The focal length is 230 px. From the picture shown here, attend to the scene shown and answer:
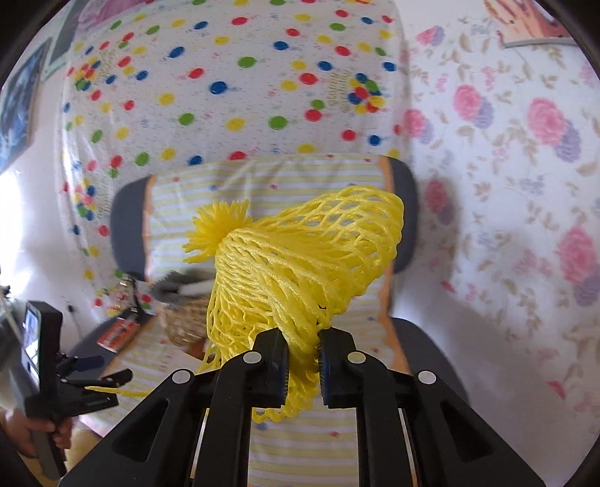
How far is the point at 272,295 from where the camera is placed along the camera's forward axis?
10.1cm

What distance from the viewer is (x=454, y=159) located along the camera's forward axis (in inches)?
20.62

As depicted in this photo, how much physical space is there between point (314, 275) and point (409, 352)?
1.220 feet

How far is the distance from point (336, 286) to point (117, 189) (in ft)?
2.582

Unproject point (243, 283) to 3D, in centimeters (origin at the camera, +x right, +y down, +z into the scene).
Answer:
(-3.3, 1.6, 12.7)

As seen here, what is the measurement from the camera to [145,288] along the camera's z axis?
0.693 m

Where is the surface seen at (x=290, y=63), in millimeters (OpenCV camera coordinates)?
(-34, -578, 515)

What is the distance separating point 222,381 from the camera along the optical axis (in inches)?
2.41

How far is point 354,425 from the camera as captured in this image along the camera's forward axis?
25.2 centimetres

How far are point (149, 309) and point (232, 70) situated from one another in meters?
0.871

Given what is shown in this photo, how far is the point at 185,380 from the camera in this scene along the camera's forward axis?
61mm

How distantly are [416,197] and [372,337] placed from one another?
12.21 inches

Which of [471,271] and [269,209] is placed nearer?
[269,209]

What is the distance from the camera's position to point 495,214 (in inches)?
16.36

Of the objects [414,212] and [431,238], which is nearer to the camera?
[414,212]

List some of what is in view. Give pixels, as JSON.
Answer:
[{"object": "yellow foam fruit net", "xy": [300, 262]}]

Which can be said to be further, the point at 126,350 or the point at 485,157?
the point at 485,157

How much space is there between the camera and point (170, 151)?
1.809 feet
